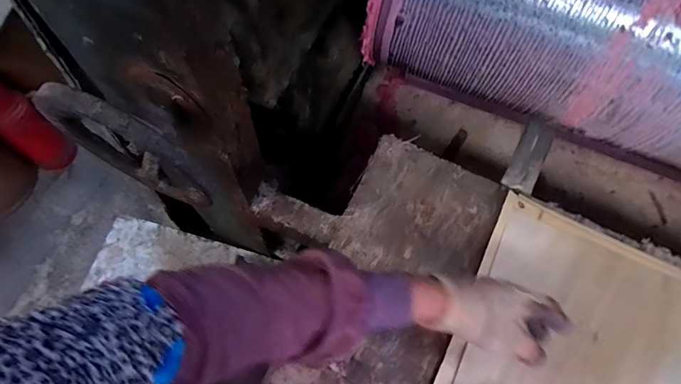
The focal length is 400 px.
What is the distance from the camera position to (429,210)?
0.557m

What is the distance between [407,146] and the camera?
0.594m

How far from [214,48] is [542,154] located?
1.578 ft

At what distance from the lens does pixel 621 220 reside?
934 millimetres

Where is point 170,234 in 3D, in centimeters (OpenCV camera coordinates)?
(-39.9, 9.9, 89.9)

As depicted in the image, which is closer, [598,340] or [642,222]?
[598,340]

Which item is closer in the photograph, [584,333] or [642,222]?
[584,333]

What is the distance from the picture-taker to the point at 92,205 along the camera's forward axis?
1.461m

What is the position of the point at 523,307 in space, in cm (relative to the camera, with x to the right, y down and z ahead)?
(16.1, 10.3, 35.4)

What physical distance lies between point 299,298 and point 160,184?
9.04 inches

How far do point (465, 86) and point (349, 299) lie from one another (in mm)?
274

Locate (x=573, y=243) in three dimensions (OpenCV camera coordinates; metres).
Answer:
(0.307, 0.070, 0.538)

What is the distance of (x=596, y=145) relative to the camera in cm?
97.7

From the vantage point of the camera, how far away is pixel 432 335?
49.5 centimetres

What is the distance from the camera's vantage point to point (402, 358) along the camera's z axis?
1.603ft

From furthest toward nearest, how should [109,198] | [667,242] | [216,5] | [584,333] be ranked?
[109,198]
[667,242]
[584,333]
[216,5]

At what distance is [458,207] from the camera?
56.4 cm

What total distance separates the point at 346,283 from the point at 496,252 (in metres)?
0.296

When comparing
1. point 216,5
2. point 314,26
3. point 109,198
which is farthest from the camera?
point 109,198

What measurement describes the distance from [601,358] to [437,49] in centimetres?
42.8

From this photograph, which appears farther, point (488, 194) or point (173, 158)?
point (488, 194)

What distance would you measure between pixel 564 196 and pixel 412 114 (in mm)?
414

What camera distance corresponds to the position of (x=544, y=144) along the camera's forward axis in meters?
0.595
